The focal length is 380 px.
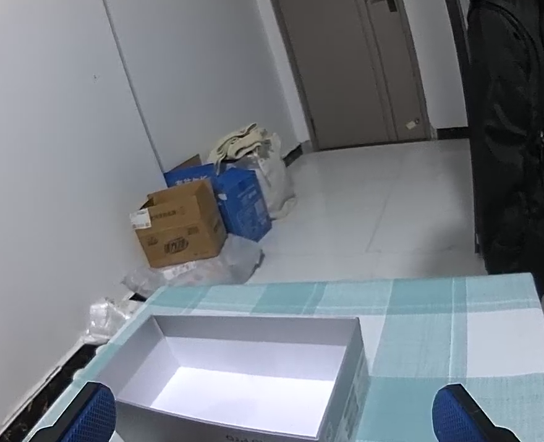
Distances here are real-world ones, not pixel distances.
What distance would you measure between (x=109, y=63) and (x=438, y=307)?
133.1 centimetres

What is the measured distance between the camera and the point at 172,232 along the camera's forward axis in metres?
1.186

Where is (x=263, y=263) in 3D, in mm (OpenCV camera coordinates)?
(-30, 150, 1356)

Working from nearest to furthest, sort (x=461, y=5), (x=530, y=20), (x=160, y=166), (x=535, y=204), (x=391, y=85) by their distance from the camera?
(x=530, y=20), (x=535, y=204), (x=461, y=5), (x=160, y=166), (x=391, y=85)

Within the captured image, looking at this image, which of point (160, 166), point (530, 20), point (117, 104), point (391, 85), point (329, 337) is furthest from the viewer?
point (391, 85)

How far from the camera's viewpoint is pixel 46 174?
3.221 ft

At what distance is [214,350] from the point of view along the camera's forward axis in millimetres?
290

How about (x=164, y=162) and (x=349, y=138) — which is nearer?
(x=164, y=162)

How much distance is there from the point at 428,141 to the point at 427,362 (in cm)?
227.7

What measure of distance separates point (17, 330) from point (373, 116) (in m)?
2.256

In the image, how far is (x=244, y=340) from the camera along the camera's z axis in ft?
0.897

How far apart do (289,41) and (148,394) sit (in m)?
2.479

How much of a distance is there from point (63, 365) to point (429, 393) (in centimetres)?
107.2

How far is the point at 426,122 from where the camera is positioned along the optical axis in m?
2.232

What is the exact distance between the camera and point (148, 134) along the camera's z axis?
1.381 meters

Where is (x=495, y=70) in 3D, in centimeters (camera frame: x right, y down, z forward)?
(24.4, -17.7, 34.9)

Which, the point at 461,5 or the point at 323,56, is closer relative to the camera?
the point at 461,5

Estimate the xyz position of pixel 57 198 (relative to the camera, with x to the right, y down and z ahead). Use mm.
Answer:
(-641, -88, 1015)

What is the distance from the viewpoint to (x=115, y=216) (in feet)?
3.973

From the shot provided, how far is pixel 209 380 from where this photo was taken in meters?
0.291

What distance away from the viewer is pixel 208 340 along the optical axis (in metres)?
0.288

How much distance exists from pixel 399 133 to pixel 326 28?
83.1 centimetres
